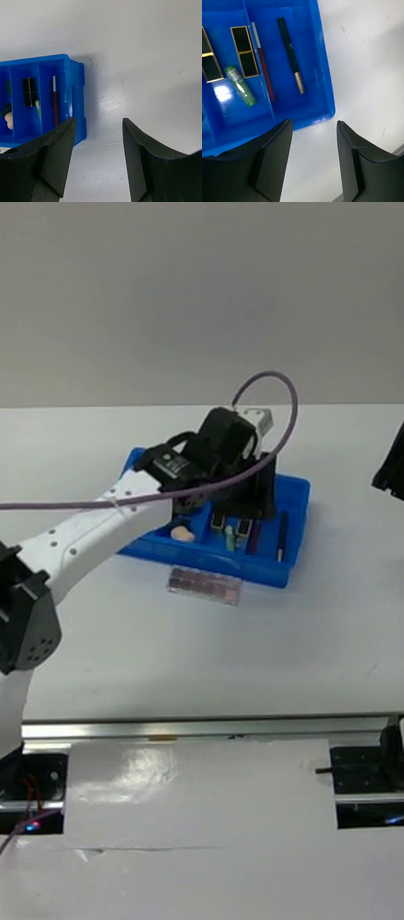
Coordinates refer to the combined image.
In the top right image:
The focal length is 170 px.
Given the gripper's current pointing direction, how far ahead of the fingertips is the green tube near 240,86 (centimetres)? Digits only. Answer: 10.5
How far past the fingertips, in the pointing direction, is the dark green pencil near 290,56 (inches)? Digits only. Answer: 6.6
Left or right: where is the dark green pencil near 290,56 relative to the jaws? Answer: left
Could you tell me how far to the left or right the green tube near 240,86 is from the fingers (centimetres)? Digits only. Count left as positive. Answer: 11.8
